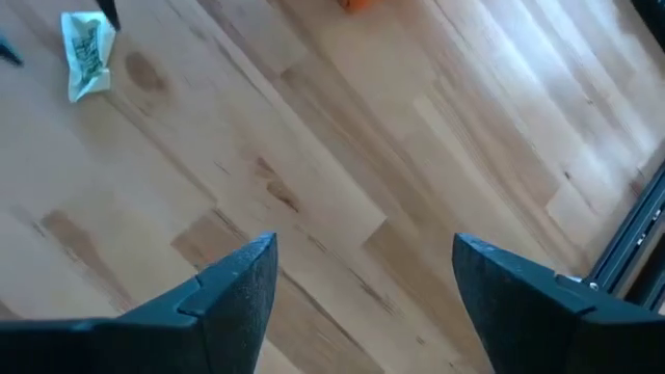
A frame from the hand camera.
Query: What's the range from the camera to the lone sachet at (x=87, y=51)? Don't use digits.
Result: twenty-two centimetres
Query: Which side would I find the lone sachet at (x=87, y=51) on relative to my fingers, left or right?
Result: left
